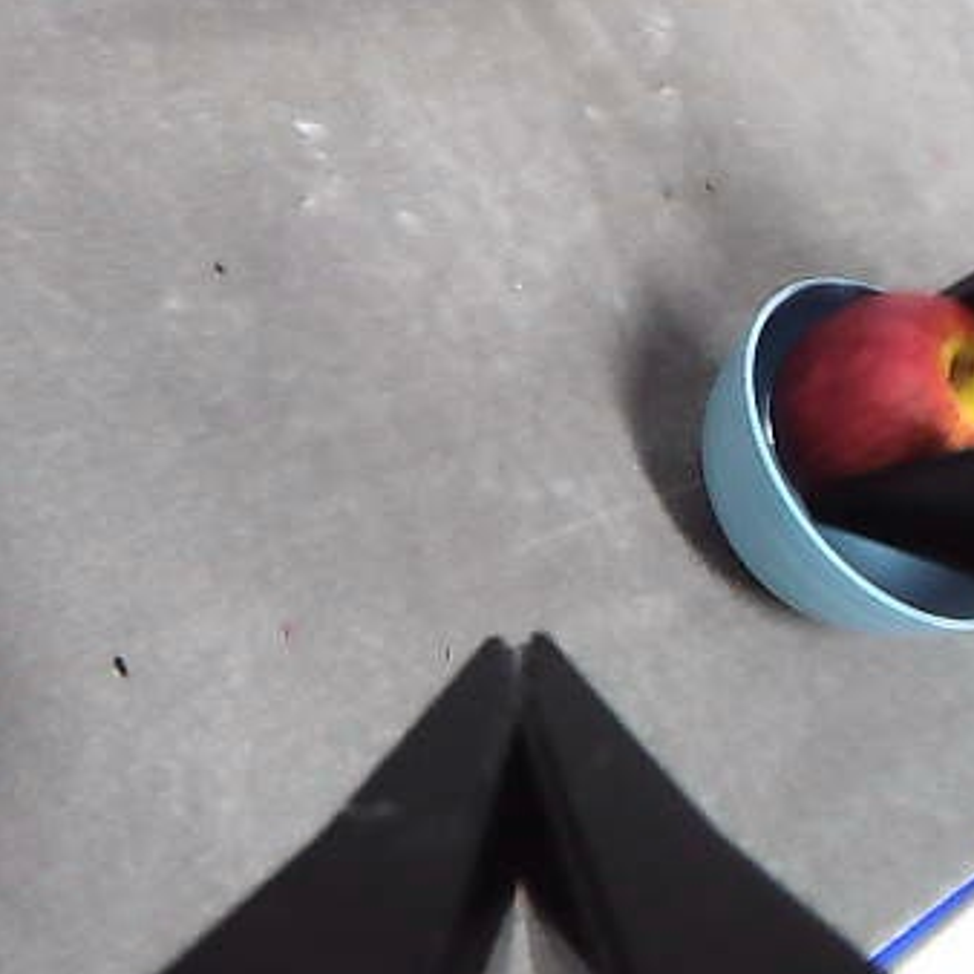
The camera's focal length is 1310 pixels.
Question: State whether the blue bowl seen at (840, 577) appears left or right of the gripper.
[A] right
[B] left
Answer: A

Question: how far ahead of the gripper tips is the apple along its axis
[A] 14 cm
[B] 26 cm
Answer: B

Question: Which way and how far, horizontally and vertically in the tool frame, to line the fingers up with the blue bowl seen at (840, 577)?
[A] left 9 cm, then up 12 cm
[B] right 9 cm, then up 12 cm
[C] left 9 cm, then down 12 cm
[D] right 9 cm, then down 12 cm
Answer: D

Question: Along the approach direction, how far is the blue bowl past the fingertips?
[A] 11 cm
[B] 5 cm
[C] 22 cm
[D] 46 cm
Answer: C

